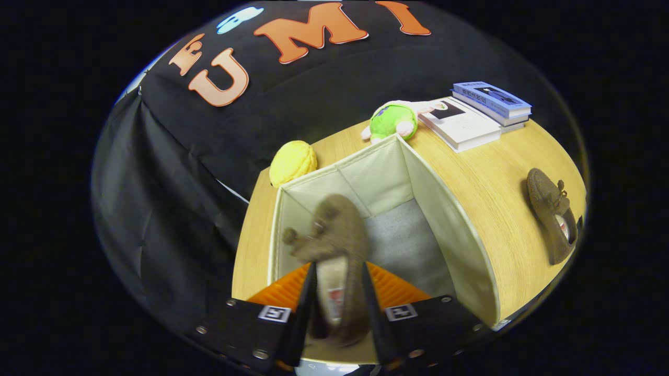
how far away is the yellow ridged ball located at x=292, y=163 from the camera in this shot
Give it in cm. Answer in JSON.
Answer: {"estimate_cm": 45.5}
Which of these is closer to the viewer: the surface at x=292, y=265 or the surface at x=330, y=130? Answer in JSON.
Answer: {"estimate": "surface at x=292, y=265"}
Tell me the distance between the camera and the surface at x=293, y=134. Give it in cm. Answer in JSON.
Answer: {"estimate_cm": 70.6}
Are the camera and the surface at x=367, y=132 separated by more than 100 centimeters? Answer in JSON.
Answer: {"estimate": false}
Could you check which is nearer to the camera, the surface at x=476, y=149 or the surface at x=472, y=207? Answer in JSON.
Answer: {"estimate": "surface at x=472, y=207"}
